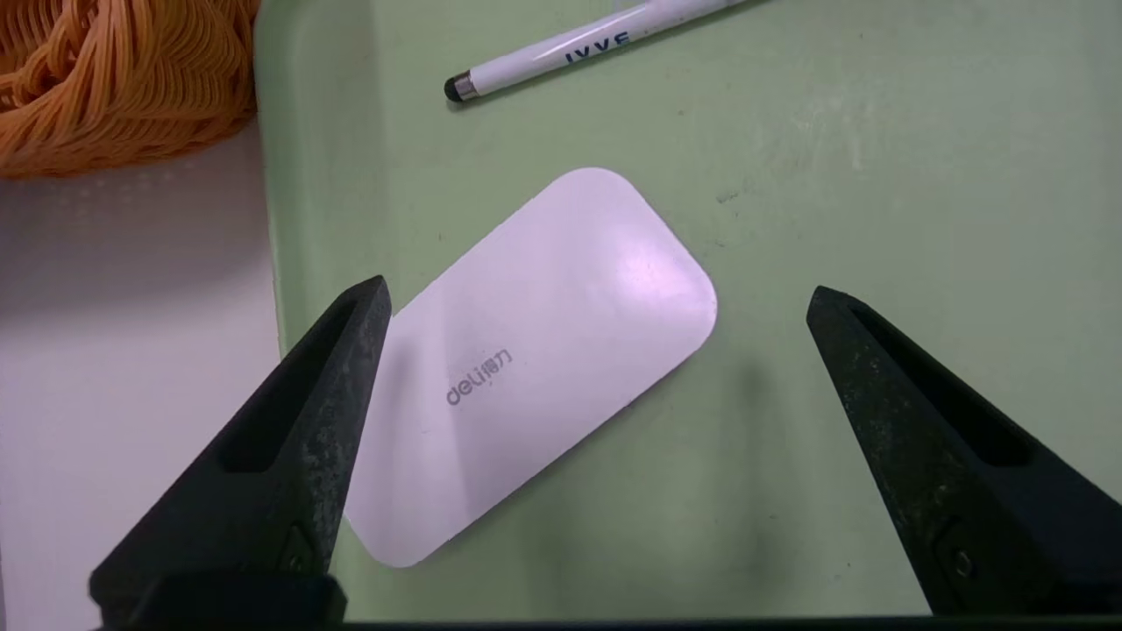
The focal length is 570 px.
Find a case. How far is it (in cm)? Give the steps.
Position in the image: (543, 350)
Endpoints: (433, 281), (567, 451)
Span in pixels = sqrt((567 - 433)^2 + (451 - 281)^2) = 216 px
Physical span: about 6.0 cm
Distance = focal length * physical span / span in pixels = 570 * 6.0 / 216 = 15.8 cm
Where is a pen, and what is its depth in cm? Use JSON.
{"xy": [578, 47], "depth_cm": 17.4}
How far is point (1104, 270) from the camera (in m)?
0.145
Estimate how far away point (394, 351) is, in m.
0.164
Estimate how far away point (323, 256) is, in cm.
20.4
